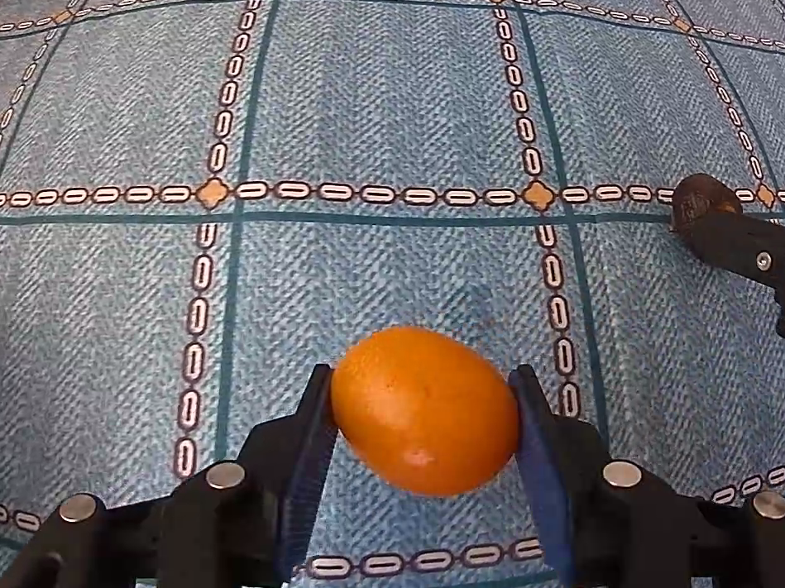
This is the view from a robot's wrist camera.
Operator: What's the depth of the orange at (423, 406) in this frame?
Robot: Approximately 99 millimeters.
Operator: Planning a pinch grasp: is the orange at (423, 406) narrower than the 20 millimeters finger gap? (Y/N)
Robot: N.
